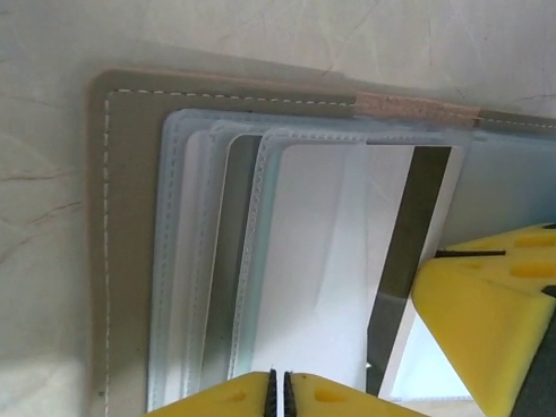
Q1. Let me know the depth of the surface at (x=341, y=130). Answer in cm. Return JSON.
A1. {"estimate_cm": 10.7}

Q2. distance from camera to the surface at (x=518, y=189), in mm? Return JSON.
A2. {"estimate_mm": 129}

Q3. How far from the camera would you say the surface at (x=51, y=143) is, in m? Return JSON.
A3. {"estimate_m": 0.077}

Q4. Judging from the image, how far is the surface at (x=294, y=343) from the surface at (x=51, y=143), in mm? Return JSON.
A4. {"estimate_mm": 77}

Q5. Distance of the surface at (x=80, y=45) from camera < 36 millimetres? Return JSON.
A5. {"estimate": false}

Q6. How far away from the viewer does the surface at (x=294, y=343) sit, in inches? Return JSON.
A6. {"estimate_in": 4.7}

